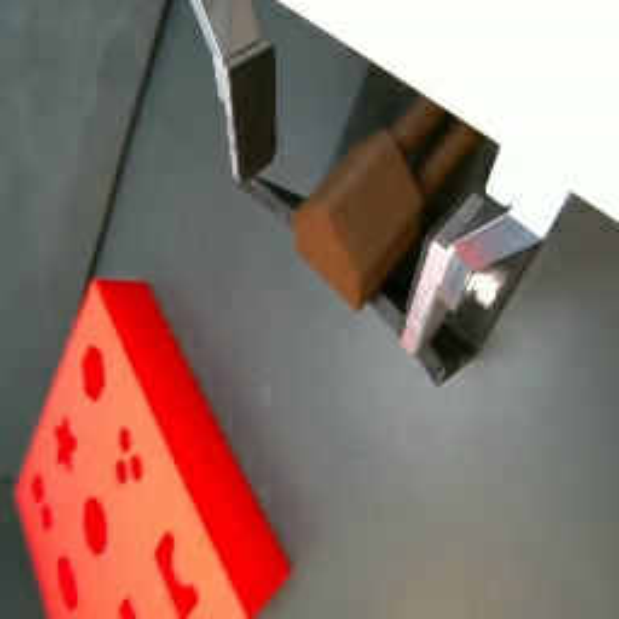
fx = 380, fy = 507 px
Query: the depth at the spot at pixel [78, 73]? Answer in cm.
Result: 33.2 centimeters
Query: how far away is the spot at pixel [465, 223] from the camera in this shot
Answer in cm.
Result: 10.1 centimeters
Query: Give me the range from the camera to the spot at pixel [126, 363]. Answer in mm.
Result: 286 millimeters
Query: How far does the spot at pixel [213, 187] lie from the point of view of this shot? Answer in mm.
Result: 304 millimeters
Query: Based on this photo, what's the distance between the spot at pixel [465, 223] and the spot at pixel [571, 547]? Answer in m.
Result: 0.152 meters
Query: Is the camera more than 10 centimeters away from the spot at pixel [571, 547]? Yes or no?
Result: yes
